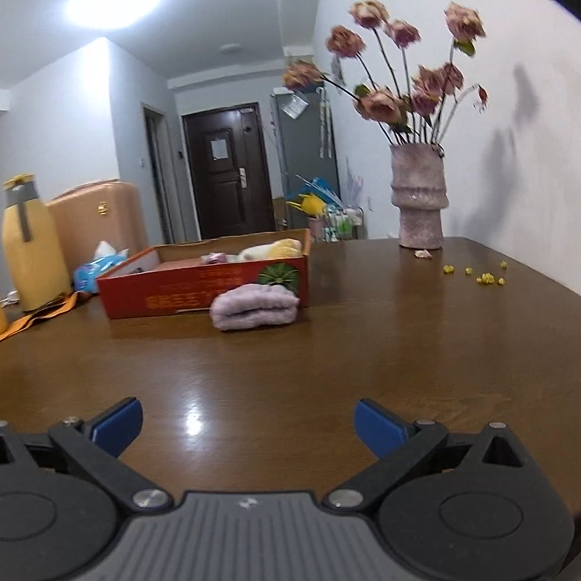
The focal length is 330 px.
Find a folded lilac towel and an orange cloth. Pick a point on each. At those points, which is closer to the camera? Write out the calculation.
Folded lilac towel: pixel (254, 306), depth: about 39.4 cm
Orange cloth: pixel (26, 322), depth: about 55.0 cm
Depths: 39.4 < 55.0
Closer: folded lilac towel
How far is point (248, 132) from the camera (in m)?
4.345
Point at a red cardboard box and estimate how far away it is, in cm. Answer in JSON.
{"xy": [204, 292], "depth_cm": 45.9}
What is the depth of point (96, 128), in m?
2.468
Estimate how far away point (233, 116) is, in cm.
425.4
